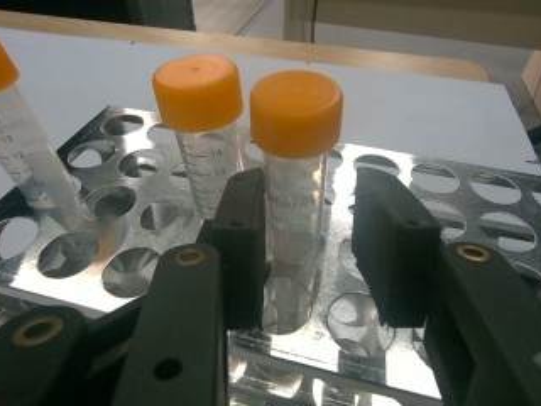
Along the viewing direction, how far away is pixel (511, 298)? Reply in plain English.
Pixel (511, 298) lies at roughly 59 millimetres from the camera.
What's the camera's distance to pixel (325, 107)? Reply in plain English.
In camera coordinates, pixel (325, 107) has a depth of 76 millimetres.
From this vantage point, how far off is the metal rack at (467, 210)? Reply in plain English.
The metal rack at (467, 210) is at a depth of 131 millimetres.
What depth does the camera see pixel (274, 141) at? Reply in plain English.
Looking through the camera, pixel (274, 141) is about 80 millimetres away.
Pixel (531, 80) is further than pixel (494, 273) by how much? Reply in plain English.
Pixel (531, 80) is farther from the camera than pixel (494, 273) by 1654 millimetres.
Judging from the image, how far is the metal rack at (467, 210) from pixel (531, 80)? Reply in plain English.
The vector from the metal rack at (467, 210) to pixel (531, 80) has a length of 2073 millimetres.
